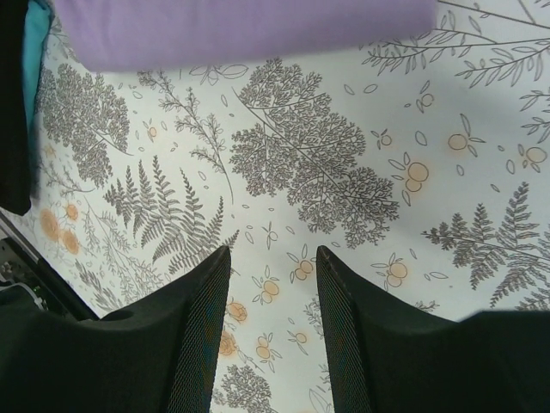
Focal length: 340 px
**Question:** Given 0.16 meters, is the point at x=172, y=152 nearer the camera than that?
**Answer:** nope

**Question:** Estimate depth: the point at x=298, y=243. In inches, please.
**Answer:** Roughly 9.1 inches from the viewpoint.

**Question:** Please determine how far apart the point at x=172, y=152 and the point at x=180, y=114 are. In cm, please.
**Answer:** ~3.1 centimeters

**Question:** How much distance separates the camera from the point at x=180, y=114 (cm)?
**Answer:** I'd say 25.4 centimeters.

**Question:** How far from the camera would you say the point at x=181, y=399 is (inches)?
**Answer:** 3.0 inches.

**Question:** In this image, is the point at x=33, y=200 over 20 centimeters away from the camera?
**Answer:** yep

